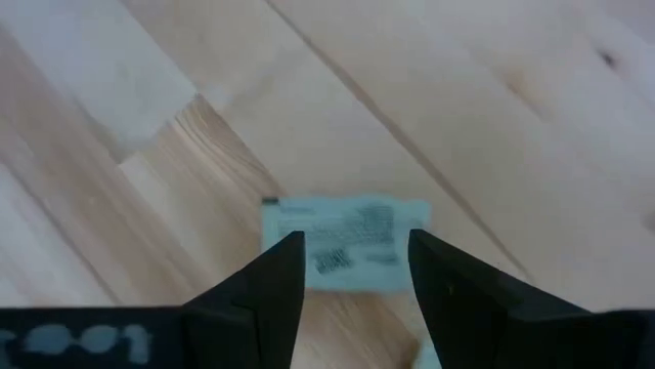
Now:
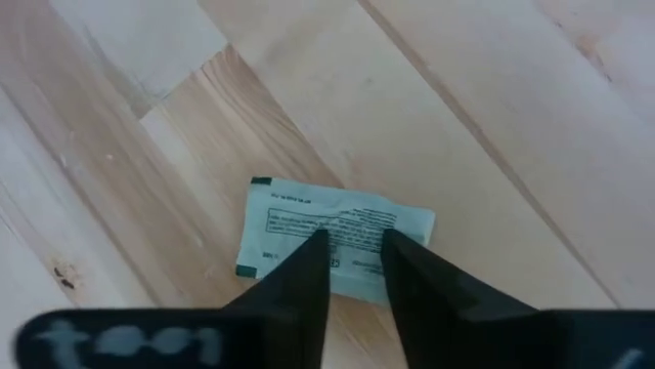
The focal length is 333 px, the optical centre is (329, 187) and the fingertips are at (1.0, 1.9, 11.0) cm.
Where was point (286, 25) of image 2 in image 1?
[248, 75]
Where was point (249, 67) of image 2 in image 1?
[217, 114]
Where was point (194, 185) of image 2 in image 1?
[170, 221]
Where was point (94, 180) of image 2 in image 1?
[76, 221]
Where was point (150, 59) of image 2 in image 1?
[128, 111]
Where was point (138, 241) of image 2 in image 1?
[118, 275]
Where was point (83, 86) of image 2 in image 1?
[66, 138]
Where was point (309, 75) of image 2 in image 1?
[271, 118]
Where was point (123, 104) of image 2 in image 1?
[103, 152]
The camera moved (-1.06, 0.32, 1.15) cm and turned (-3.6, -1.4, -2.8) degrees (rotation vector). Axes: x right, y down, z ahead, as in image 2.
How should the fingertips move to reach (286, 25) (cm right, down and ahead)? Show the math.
Same point in image 1: (248, 75)
Lens distortion: small
Corrected for the turn = (248, 75) rotated by (3.6, 1.4, 2.8) degrees = (261, 48)
Disparity in x = 261 - 286 = -25 px
Pixels from centre = 261 - 329 = -68 px
Depth = (focal length * move right - pixels from centre * move ahead) / disparity = (333 * (-1.06) - (-68) * 1.15) / (-25) = (-352.98 - (-78.2)) / (-25) = -274.78 / (-25) = 11.0 cm
Right of the camera = (x - centre x) * depth / focal length = (286 - 329) * 11.0 / 333 = -1.4 cm
Down from the camera = (y - centre y) * depth / focal length = (25 - 187) * 11.0 / 333 = -5.4 cm
From the fingertips = (right, down, depth) - fingertips = (-1.4, -5.4, 11.0) - (1.0, 1.9, 11.0) = (-2.4, -7.3, 0.0) cm
Would closing now pinch that exact spot? no
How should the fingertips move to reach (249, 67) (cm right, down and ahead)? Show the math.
Same point in image 1: (217, 114)
Lens distortion: small
Corrected for the turn = (217, 114) rotated by (3.6, 1.4, 2.8) degrees = (228, 87)
Disparity in x = 228 - 249 = -21 px
Pixels from centre = 228 - 329 = -101 px
Depth = (focal length * move right - pixels from centre * move ahead) / disparity = (333 * (-1.06) - (-101) * 1.15) / (-21) = (-352.98 - (-116.15)) / (-21) = -236.83 / (-21) = 11.3 cm
Right of the camera = (x - centre x) * depth / focal length = (249 - 329) * 11.3 / 333 = -2.7 cm
Down from the camera = (y - centre y) * depth / focal length = (67 - 187) * 11.3 / 333 = -4.1 cm
From the fingertips = (right, down, depth) - fingertips = (-2.7, -4.1, 11.3) - (1.0, 1.9, 11.0) = (-3.7, -6.0, 0.3) cm
Would closing now pinch that exact spot? no
